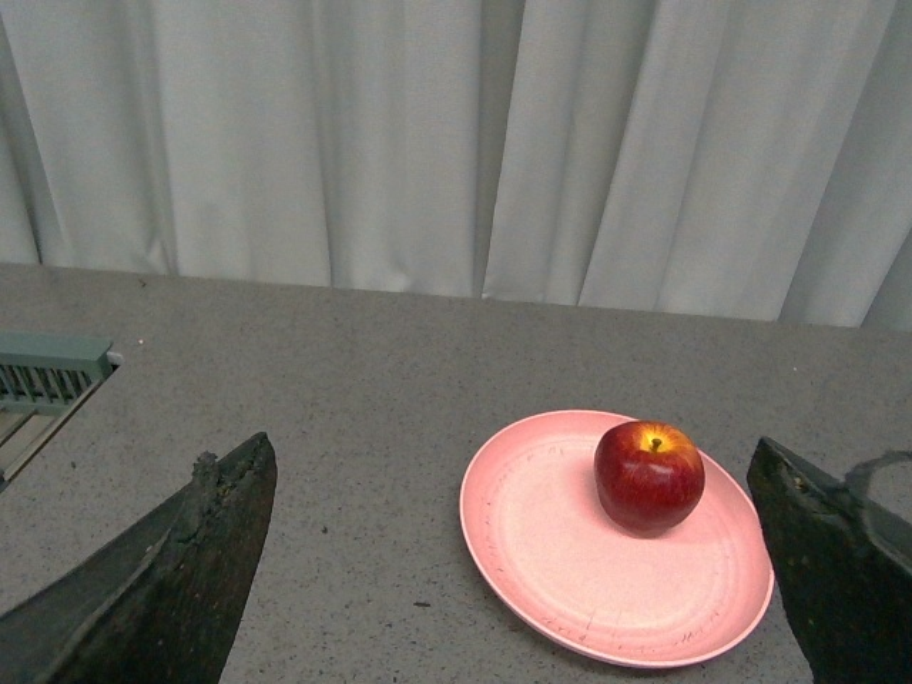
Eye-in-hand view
- If the left and right halves of the photo were swapped, would the apple end up in the left half?
- Yes
- If the camera were rotated 180 degrees about its viewing axis, would the apple appear to the left of the gripper?
- Yes
- Looking at a transparency of this image from its reverse side, is the plate at [670, 599] to the left or right?
- Left
